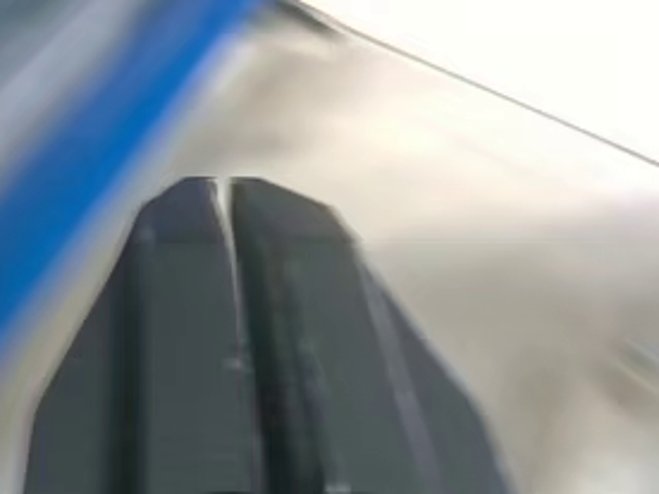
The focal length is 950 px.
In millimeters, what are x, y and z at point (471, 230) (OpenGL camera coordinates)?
(43, 6, -310)

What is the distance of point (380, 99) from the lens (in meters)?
0.344

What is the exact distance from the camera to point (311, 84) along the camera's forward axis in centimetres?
34.1

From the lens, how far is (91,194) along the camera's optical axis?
18.4 centimetres

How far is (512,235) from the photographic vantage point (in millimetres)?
313

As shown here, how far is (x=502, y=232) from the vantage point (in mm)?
312

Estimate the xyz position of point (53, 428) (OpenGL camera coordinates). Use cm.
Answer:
(-1.9, -1.2, -6.3)

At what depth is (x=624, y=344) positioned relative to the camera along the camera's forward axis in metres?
0.292

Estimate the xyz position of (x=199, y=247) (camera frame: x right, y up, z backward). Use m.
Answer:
(-0.011, 0.000, -0.077)

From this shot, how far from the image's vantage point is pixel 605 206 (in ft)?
1.086

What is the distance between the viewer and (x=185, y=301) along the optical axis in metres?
0.071

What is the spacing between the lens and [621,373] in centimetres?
28.5
